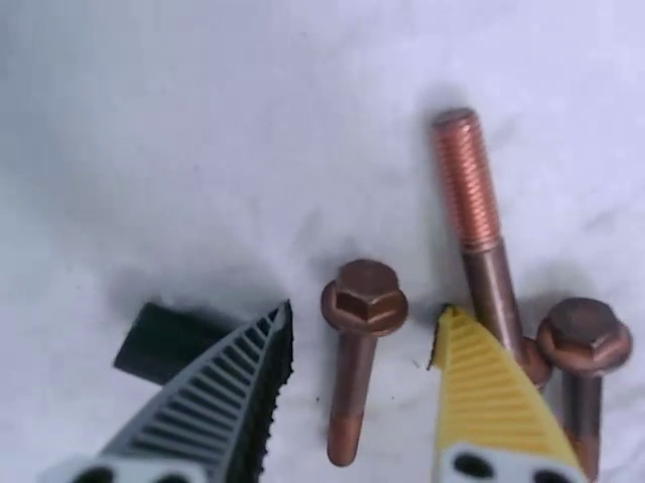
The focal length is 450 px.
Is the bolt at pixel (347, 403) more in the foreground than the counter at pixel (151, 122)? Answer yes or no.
no

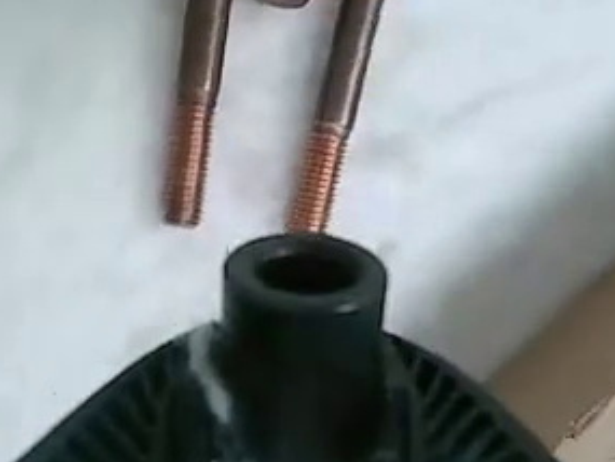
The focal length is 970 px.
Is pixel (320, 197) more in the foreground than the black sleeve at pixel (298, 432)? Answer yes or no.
no

